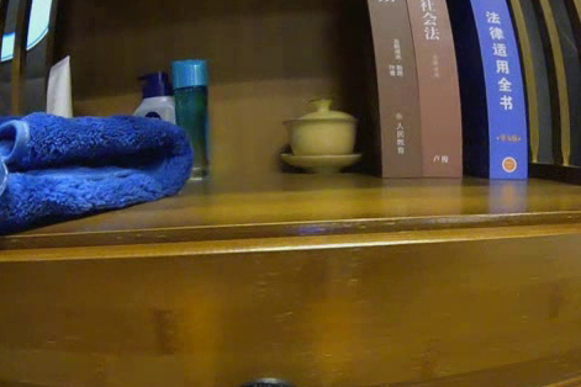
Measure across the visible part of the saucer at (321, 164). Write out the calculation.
True size: about 6.8 cm
Opposite edges: (285, 161), (353, 162)
Size in the image = sqrt((353 - 285)^2 + (162 - 161)^2) = 68 px
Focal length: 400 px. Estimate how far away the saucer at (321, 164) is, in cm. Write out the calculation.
Depth = focal length * true size / size in the image = 400 * 6.8 / 68 = 40.0 cm
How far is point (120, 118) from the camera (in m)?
0.221
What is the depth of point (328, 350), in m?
0.145
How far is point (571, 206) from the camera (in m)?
0.160
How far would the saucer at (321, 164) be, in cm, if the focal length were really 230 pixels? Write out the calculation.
Depth = focal length * true size / size in the image = 230 * 6.8 / 68 = 23.0 cm
